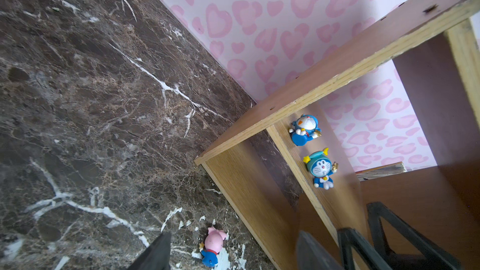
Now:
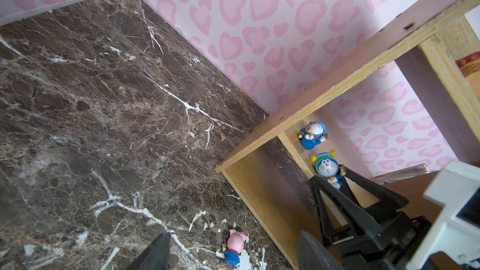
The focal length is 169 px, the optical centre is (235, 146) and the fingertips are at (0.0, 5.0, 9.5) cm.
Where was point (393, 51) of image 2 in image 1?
[413, 37]
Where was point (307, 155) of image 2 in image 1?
[297, 152]
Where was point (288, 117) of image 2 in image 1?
[280, 108]
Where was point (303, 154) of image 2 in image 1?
[293, 150]
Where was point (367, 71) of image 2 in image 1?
[379, 59]
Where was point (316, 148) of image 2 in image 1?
[308, 145]
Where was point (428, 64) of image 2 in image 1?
[450, 57]
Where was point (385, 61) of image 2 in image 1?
[403, 48]
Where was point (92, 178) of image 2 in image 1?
[32, 171]
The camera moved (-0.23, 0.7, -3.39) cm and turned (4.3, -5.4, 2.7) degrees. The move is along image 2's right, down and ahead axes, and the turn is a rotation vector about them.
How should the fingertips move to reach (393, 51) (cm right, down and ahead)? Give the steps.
Match in image 1: (413, 37)
Lens distortion: small
Without the rotation = (413, 37) rotated by (-4.3, 5.4, -2.7) degrees = (434, 35)
Shift in x = 434 − 393 = 41 px
Pixels from centre = 434 − 235 = 199 px
Depth = (focal length × move right − pixels from centre × move ahead) / shift = (169 × (-0.23) − 199 × (-3.39)) / 41 = (-38.87 − (-674.61)) / 41 = 635.74 / 41 = 15.5 cm
Right of the camera ≈ 14.6 cm
Down from the camera ≈ -8.1 cm
Offset = (right, down, depth) − fingertips = (14.6, -8.1, 15.5) − (0.0, 5.0, 9.5) = (14.6, -13.1, 6.0) cm
Between the fingers? no
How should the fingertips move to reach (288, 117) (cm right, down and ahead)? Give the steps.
Match in image 1: (280, 108)
Lens distortion: small
Without the rotation = (280, 108) rotated by (-4.3, 5.4, -2.7) degrees = (295, 118)
Shift in x = 295 − 288 = 7 px, too small to triangulate
Depth by eye ≈ 22.4 cm
Right of the camera ≈ 7.2 cm
Down from the camera ≈ -3.5 cm
Offset = (right, down, depth) − fingertips = (7.2, -3.5, 22.4) − (0.0, 5.0, 9.5) = (7.2, -8.5, 12.9) cm
Between the fingers? no
